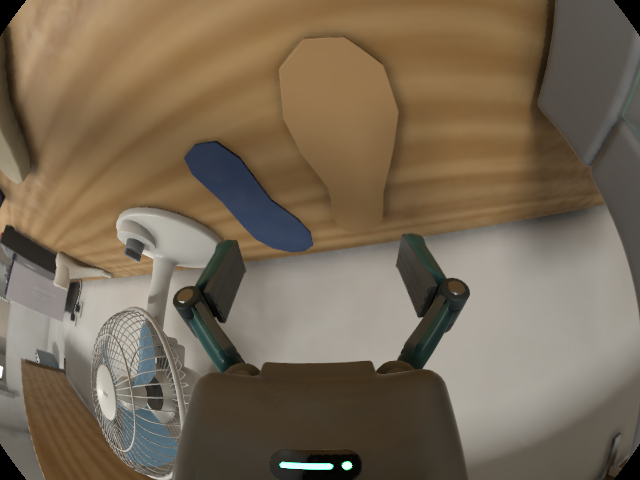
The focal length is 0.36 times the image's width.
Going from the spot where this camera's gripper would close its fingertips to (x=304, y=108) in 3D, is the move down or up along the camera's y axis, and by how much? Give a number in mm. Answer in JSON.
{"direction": "up", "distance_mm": 103}

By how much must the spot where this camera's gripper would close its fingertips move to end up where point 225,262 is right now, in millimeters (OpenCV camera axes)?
(-49, 4, -23)

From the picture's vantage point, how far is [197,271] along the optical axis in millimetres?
480

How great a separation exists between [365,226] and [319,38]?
23.4 cm

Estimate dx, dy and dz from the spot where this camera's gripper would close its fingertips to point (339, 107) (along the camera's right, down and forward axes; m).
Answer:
(0.014, -0.103, 0.009)

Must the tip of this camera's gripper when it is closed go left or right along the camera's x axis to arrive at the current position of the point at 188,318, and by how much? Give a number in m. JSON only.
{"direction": "left", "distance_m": 0.060}

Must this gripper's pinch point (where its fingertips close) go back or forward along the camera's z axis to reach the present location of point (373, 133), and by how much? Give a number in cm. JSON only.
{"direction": "forward", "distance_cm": 3.0}

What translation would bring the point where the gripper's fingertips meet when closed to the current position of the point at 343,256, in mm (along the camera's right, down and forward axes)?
(40, 20, 249)

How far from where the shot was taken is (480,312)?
27.2 centimetres

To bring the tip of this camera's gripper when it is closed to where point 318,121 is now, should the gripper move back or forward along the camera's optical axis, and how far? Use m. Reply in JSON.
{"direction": "forward", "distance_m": 0.021}

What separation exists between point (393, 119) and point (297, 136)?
0.253 feet

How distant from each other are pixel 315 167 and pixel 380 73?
10.4 centimetres

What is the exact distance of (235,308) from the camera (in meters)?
0.41

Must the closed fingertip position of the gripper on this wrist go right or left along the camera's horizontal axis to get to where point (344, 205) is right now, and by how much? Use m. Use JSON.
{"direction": "right", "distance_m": 0.028}

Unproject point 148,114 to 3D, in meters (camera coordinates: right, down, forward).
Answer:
(-0.147, -0.108, 0.136)

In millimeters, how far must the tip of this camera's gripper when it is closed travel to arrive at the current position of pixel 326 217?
165

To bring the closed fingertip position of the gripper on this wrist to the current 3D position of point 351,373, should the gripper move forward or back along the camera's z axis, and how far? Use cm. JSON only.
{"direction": "back", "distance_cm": 8.2}

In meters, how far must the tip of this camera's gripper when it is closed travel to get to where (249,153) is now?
0.12

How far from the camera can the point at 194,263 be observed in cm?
36.5

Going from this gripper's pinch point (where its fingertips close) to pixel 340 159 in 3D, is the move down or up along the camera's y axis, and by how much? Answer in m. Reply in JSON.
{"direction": "up", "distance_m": 0.079}
